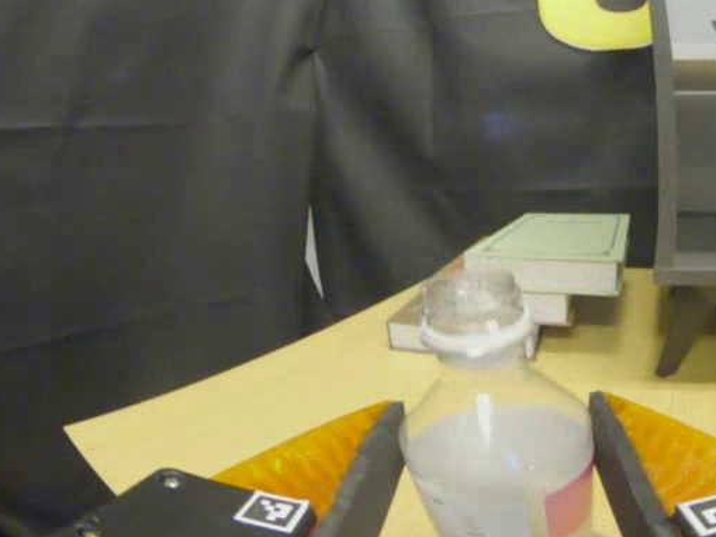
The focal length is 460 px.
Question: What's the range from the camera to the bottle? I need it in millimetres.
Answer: about 106 millimetres

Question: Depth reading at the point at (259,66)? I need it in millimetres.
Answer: about 880 millimetres

